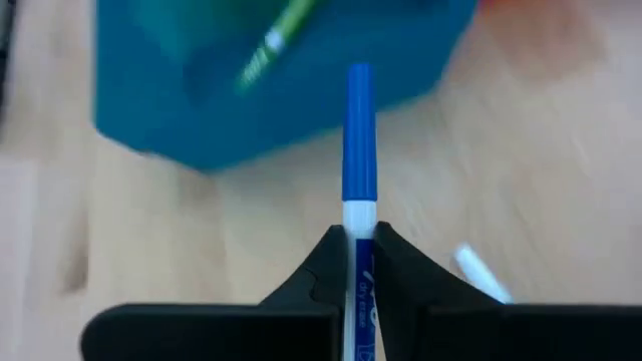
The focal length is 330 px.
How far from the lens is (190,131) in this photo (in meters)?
0.155

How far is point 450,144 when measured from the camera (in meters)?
0.174

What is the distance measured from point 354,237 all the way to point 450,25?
0.099 m

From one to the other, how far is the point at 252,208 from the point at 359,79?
0.110 m

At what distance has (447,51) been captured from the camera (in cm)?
15.2

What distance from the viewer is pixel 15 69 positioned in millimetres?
287

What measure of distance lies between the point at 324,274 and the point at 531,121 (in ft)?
0.505

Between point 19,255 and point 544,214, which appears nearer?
point 544,214

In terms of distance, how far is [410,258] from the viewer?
0.078 metres

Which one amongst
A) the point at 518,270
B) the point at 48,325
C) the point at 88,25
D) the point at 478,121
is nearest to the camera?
the point at 518,270

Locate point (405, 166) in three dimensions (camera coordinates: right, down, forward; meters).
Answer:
(0.045, -0.009, 0.176)

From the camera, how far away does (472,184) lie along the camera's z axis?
0.165m

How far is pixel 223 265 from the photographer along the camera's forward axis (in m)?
0.183

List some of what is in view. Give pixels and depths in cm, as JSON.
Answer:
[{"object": "blue-capped marker", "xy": [358, 150], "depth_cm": 10.0}]

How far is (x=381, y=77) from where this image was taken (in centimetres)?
15.9

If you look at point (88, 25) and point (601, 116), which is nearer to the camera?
point (601, 116)

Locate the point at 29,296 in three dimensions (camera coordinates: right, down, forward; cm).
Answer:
(-18.9, 7.3, 20.8)

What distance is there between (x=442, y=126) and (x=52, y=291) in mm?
259
